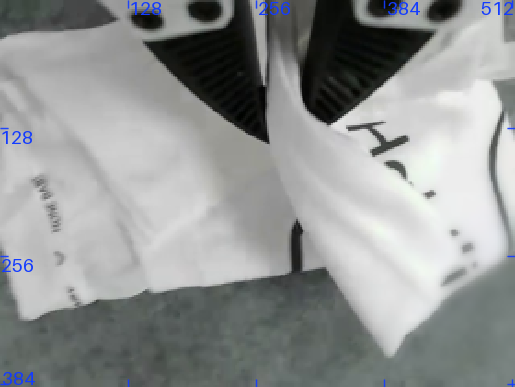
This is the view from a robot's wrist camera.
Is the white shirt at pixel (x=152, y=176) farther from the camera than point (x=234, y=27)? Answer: yep
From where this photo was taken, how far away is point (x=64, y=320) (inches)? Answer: 5.9 inches
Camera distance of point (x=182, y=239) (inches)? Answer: 6.0 inches
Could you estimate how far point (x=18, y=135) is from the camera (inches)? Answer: 6.1 inches
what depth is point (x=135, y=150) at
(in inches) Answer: 6.0 inches
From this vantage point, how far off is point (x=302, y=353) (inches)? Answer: 5.9 inches
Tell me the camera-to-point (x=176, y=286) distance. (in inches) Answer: 5.9 inches
